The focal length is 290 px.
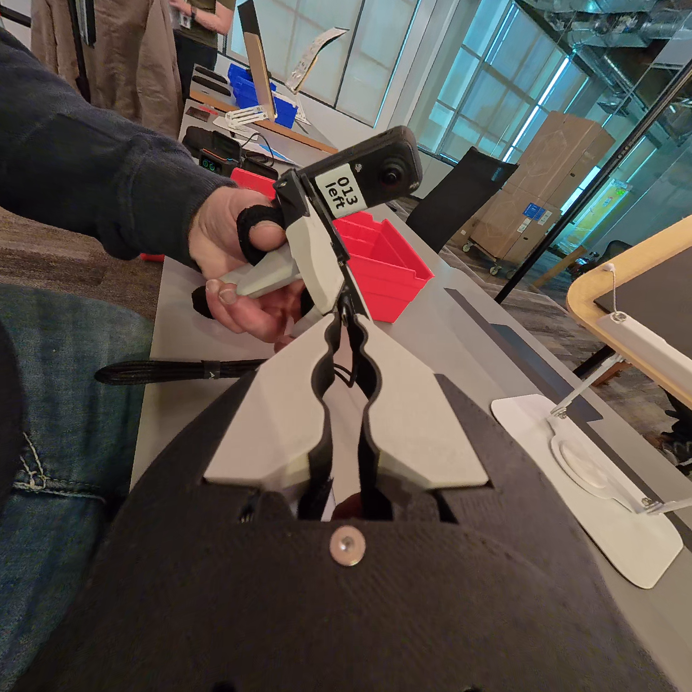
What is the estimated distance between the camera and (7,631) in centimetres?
15.7

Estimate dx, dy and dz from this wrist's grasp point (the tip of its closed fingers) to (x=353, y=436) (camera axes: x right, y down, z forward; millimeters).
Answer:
(7, 106, 139)

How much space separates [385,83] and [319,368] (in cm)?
573.2

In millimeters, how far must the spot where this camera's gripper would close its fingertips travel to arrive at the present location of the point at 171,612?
125

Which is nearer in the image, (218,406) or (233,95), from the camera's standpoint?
(218,406)

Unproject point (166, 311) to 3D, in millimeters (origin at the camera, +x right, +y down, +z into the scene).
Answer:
(-198, -38, 320)

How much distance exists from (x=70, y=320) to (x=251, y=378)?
310 millimetres

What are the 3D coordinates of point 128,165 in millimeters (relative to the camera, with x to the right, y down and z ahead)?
(-161, -133, 215)

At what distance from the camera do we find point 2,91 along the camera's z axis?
20.1cm

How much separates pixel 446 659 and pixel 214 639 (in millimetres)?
31

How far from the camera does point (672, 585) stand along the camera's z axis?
0.30 m

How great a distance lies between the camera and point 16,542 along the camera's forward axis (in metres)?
0.18

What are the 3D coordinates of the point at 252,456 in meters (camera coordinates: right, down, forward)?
(-0.022, 0.026, 0.068)

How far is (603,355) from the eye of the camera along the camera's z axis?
1684 mm

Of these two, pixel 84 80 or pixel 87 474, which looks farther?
pixel 84 80

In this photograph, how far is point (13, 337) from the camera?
244mm

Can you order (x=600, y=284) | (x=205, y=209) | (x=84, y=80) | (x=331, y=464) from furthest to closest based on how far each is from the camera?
(x=84, y=80), (x=600, y=284), (x=205, y=209), (x=331, y=464)

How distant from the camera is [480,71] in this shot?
4384 mm

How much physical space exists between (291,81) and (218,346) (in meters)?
2.35

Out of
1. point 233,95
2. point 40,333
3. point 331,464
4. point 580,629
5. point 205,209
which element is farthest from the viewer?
point 233,95

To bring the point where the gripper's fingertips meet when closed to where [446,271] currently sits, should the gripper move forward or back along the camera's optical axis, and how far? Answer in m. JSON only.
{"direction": "forward", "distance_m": 0.665}

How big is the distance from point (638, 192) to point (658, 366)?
5.71m

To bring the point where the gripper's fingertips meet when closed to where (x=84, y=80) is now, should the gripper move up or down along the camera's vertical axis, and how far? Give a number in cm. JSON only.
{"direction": "up", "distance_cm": 111.3}

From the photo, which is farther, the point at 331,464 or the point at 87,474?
the point at 87,474

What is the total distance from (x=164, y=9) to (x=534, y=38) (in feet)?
18.20

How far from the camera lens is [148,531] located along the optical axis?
55mm

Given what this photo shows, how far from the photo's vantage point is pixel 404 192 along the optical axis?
229 millimetres
